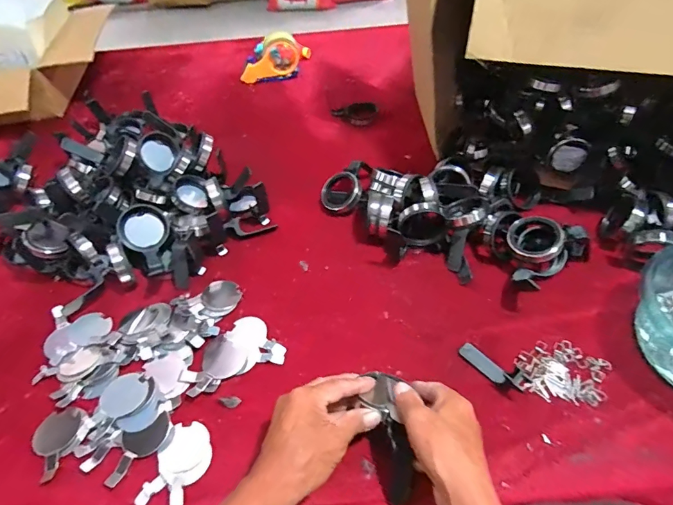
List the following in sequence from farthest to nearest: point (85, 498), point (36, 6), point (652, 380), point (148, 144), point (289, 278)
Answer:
point (36, 6) → point (148, 144) → point (289, 278) → point (652, 380) → point (85, 498)

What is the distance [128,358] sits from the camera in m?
0.556

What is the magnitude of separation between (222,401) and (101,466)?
147mm

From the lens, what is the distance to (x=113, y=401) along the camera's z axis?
512 mm

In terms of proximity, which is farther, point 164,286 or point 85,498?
point 164,286

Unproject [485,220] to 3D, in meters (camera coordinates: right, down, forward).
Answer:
(0.223, -0.049, 0.617)

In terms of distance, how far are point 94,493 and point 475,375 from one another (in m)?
0.464

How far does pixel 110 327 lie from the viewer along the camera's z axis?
60.1 cm

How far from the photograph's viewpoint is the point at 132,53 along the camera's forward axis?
4.061 feet

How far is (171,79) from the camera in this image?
1189 millimetres

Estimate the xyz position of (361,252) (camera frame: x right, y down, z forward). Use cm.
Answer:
(4.0, -0.1, 66.1)

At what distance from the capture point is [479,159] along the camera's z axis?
740 mm

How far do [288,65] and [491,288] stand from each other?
2.632 ft

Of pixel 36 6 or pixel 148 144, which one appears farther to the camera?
pixel 36 6

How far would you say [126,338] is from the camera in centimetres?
57.4

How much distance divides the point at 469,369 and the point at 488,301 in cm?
11.2

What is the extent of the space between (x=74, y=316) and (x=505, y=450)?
610 mm

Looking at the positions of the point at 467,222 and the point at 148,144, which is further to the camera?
the point at 148,144

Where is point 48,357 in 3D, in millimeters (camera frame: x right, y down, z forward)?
(-396, 144, 566)

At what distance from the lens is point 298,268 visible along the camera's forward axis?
652 mm

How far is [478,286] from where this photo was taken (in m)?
0.613

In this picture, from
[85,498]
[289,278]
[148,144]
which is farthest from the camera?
[148,144]

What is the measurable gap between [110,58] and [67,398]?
1116 mm
